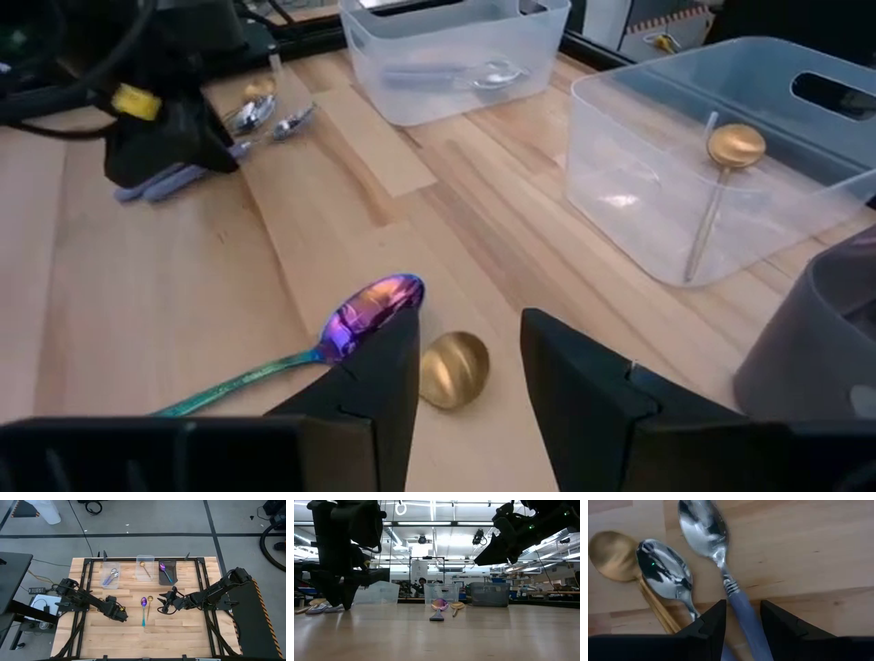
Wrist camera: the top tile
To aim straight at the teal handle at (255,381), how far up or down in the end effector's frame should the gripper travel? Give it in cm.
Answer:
down: 9.2 cm
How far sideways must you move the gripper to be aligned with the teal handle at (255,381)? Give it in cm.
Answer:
left: 10.5 cm
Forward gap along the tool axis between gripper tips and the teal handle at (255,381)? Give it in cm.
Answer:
roughly 9.7 cm
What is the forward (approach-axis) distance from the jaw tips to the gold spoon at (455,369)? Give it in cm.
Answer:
roughly 8.5 cm
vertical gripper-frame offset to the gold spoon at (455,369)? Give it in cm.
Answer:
down: 7.5 cm
